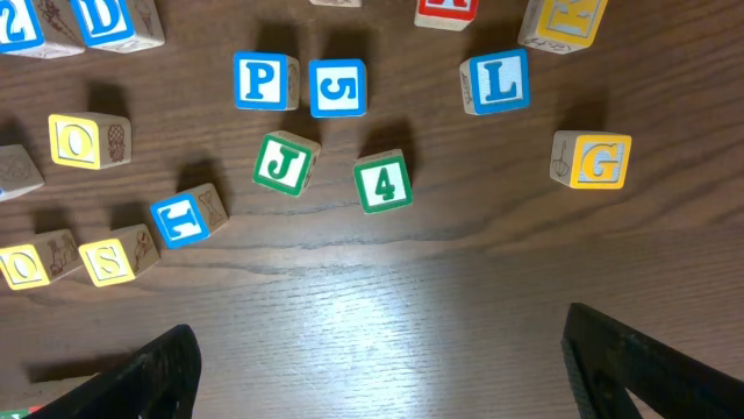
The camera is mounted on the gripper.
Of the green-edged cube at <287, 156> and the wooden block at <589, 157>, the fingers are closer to the green-edged cube.
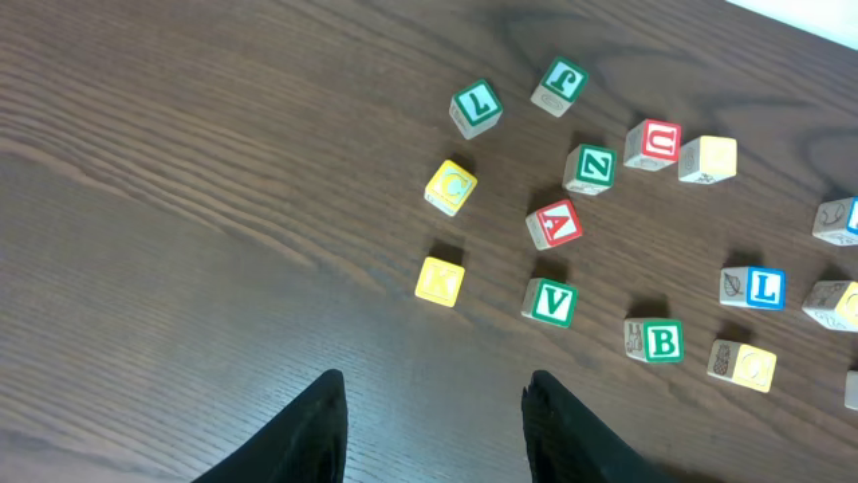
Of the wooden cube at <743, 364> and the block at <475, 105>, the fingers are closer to the block.
